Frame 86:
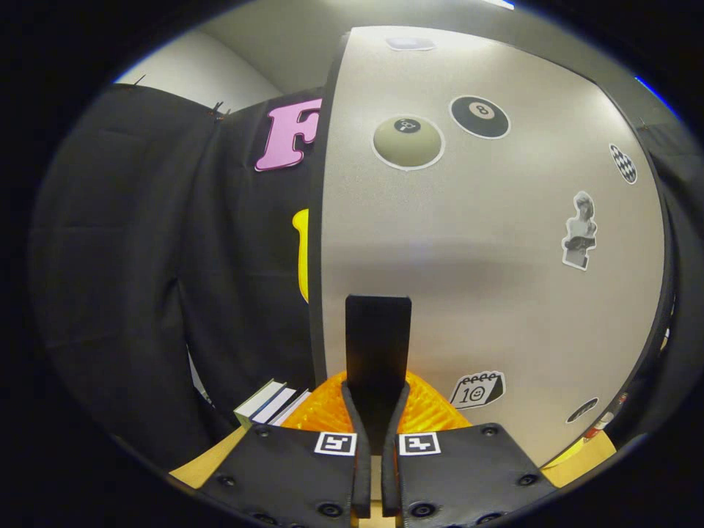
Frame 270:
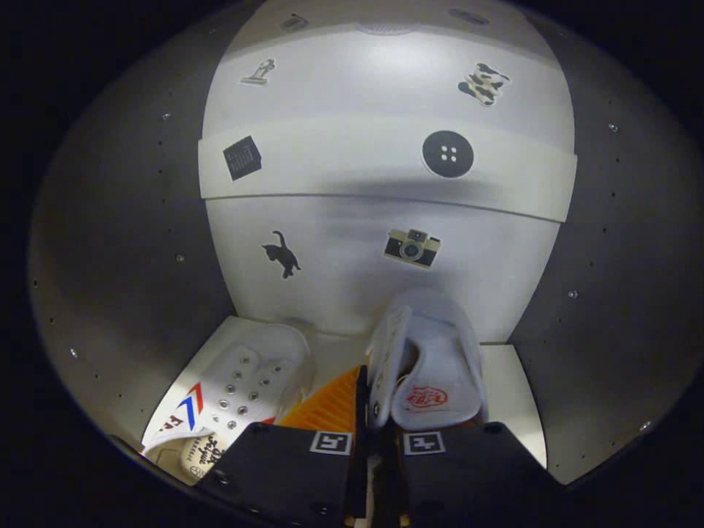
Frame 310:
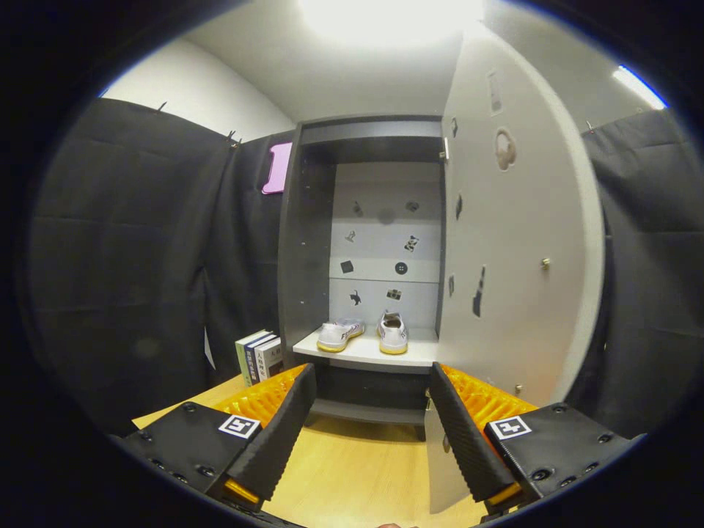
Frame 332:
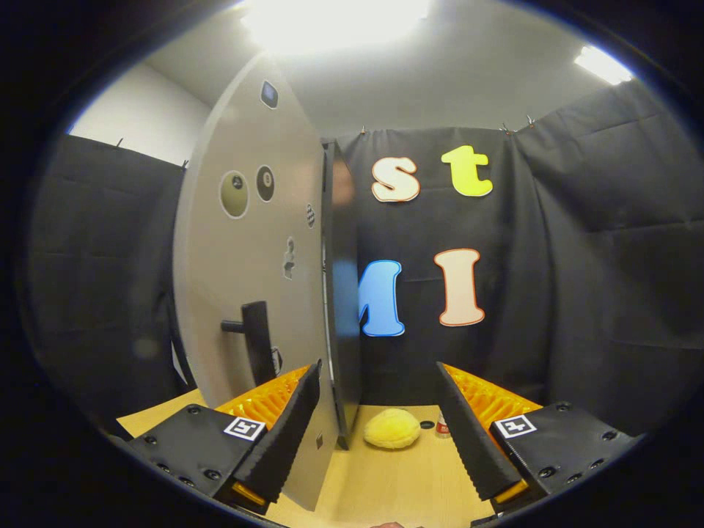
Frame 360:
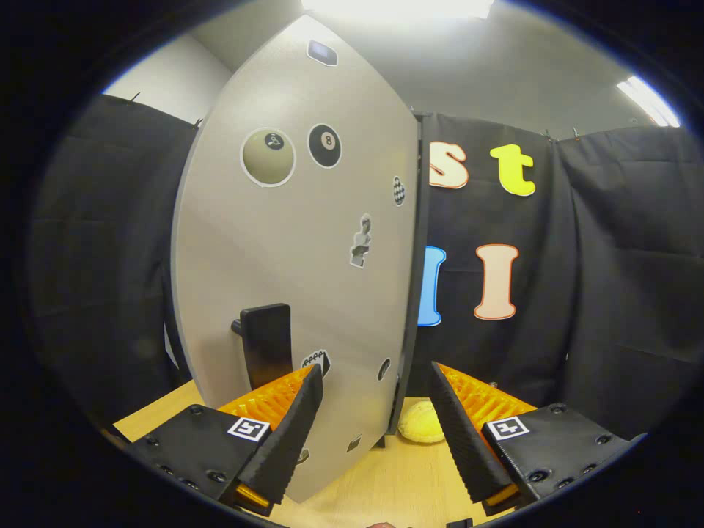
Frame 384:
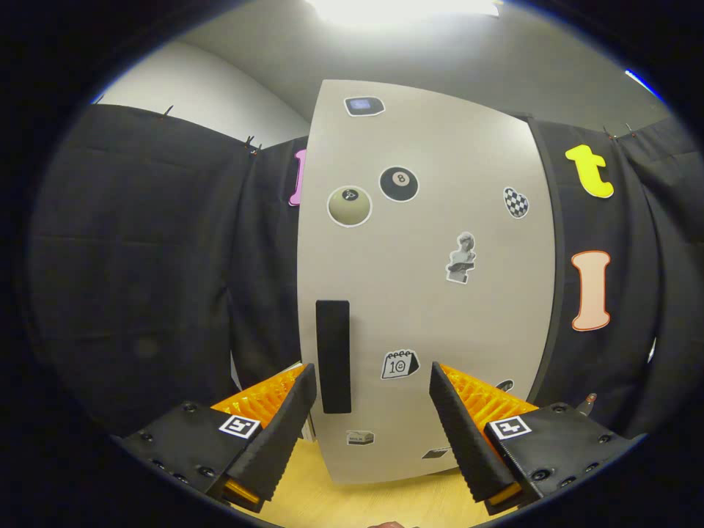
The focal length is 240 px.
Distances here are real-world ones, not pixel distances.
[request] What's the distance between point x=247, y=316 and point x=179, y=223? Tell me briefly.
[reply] That's roughly 54.0 cm.
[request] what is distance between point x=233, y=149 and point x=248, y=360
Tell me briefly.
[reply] The distance is about 117.9 cm.
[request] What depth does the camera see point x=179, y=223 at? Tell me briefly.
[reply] Looks like 79.3 cm.
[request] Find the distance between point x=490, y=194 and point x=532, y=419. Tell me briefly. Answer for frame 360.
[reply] The distance is about 96.6 cm.
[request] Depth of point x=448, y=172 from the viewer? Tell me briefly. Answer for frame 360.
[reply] 83.6 cm.
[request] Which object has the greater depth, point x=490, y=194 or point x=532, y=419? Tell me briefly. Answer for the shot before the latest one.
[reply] Farther: point x=490, y=194
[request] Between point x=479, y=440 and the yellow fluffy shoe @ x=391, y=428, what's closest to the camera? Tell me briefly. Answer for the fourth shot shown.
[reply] Looks like point x=479, y=440.
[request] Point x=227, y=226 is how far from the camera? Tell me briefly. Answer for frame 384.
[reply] About 100.1 cm.
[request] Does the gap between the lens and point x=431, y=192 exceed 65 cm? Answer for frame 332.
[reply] Yes.
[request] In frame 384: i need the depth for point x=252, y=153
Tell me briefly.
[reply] The depth is 111.3 cm.
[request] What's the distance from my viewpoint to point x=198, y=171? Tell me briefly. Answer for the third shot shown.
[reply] Maybe 96.7 cm.
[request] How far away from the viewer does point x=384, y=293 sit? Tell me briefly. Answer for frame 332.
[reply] It's about 89.4 cm away.
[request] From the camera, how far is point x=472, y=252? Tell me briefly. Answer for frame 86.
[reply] The depth is 14.7 cm.
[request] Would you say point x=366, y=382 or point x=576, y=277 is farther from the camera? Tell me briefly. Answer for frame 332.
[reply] Probably point x=366, y=382.
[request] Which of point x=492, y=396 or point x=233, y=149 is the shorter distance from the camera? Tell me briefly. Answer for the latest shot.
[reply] point x=492, y=396
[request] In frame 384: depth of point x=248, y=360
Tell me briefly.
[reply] That's 94.1 cm.
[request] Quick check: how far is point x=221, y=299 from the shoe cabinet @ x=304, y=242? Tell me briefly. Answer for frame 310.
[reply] It's about 69.3 cm.
